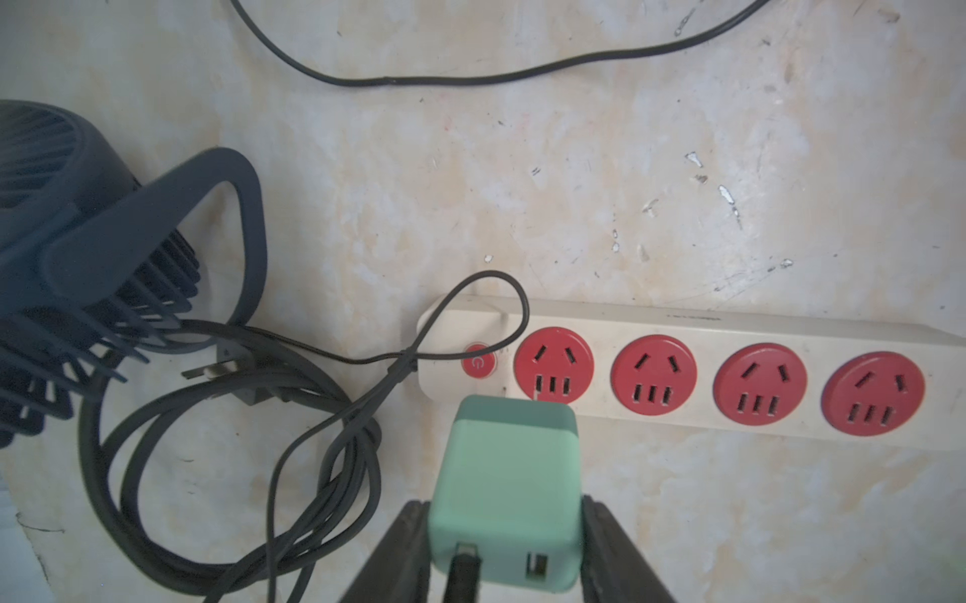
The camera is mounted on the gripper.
From where the fingers are now, what move reaches the green adapter seen at (507, 459)? Give all three directions.
right: 4 mm, then up: 12 mm, then forward: 5 mm
In a straight line, how far is the red switch seen at (478, 362) from the fingertips?
(1) 44 mm
(2) 17 mm
(3) 27 mm
(4) 72 mm
(4)
